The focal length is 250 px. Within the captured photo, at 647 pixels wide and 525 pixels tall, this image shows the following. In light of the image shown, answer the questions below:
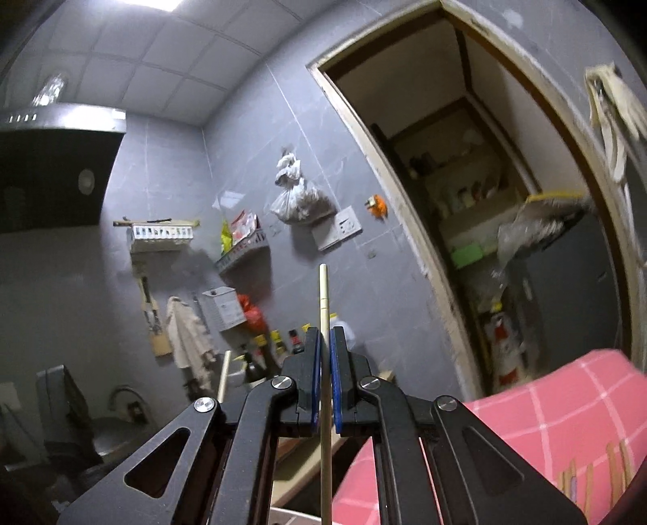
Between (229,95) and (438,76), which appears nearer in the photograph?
(229,95)

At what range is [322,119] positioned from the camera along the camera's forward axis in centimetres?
81.0

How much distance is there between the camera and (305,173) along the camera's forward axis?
866mm

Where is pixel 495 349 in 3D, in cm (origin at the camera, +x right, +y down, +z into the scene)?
(114.6, 52.5, 128.1)

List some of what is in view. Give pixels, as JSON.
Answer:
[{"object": "pink checked tablecloth", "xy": [566, 412]}]

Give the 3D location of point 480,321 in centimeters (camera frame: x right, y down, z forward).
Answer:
(111.7, 36.3, 145.6)

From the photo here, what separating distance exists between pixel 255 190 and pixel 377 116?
1.258 metres

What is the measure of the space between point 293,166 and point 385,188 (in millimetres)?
323

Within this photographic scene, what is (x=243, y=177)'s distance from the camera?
3.439 ft

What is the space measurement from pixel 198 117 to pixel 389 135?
1526 mm

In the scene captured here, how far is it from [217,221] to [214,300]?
441mm

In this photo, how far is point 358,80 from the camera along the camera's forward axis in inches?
46.41

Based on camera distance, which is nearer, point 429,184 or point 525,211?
point 525,211

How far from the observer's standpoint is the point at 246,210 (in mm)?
1038

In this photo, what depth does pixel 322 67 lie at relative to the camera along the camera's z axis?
0.809 metres

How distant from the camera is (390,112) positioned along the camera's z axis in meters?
1.600

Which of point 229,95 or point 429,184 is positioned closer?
point 229,95

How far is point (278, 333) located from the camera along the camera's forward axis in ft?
3.081
